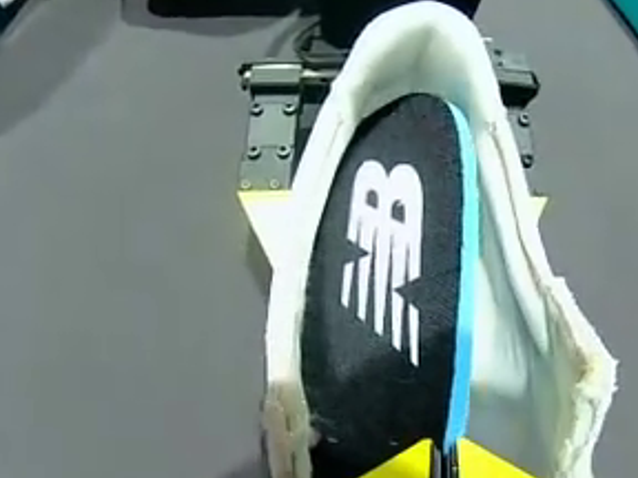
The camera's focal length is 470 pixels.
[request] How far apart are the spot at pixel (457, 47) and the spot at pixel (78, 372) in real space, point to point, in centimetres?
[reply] I get 20.5 centimetres.
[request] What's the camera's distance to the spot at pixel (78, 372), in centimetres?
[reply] Estimated at 19.6 centimetres.
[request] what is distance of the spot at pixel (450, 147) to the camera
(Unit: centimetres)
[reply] I'd estimate 12.0 centimetres.
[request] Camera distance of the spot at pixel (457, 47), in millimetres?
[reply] Estimated at 115 millimetres.
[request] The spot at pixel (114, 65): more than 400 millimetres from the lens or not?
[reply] Nope
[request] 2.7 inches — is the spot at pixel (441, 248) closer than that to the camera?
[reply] Nope
